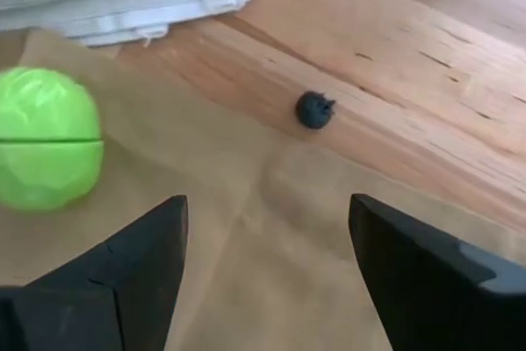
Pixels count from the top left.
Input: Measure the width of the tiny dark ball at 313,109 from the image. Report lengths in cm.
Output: Somewhere near 1.5 centimeters.
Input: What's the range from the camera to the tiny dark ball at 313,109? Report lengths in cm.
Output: Around 14.7 centimeters.
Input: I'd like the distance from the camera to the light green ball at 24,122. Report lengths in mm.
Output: Its depth is about 119 millimeters.
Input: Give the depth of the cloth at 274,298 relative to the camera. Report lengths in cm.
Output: About 14.8 centimeters.
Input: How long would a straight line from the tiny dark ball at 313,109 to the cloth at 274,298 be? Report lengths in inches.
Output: Around 3.0 inches.
